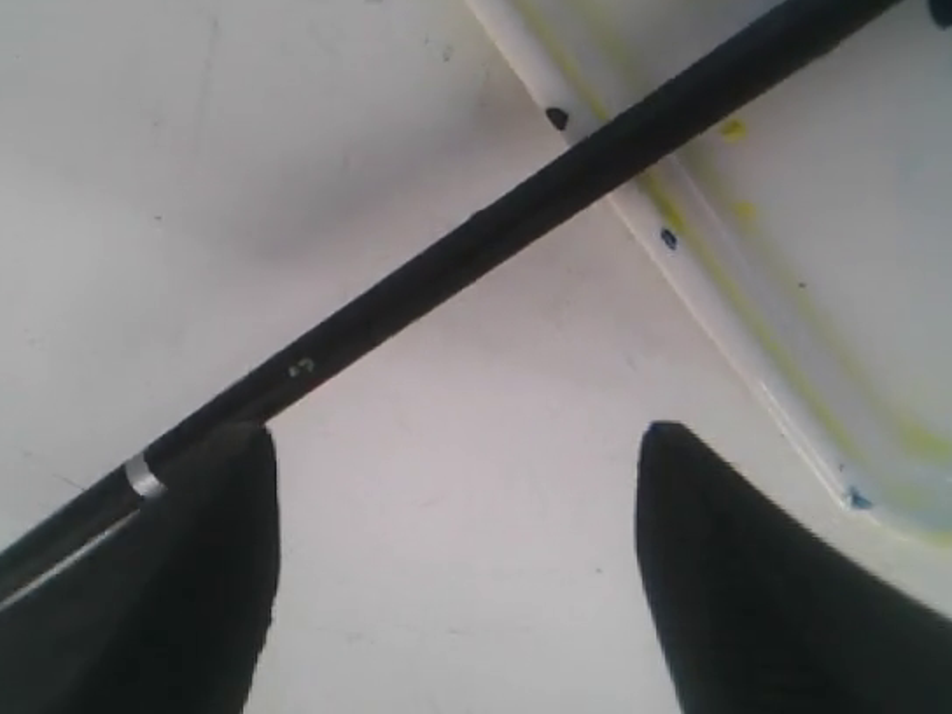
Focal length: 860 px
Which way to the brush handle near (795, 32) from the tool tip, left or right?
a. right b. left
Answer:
a. right
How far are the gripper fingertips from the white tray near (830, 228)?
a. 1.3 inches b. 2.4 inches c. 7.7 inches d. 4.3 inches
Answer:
d. 4.3 inches
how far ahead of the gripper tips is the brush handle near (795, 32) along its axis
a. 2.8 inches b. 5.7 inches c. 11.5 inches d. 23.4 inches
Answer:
a. 2.8 inches
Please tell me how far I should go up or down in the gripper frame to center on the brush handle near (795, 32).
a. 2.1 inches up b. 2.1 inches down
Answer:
a. 2.1 inches up
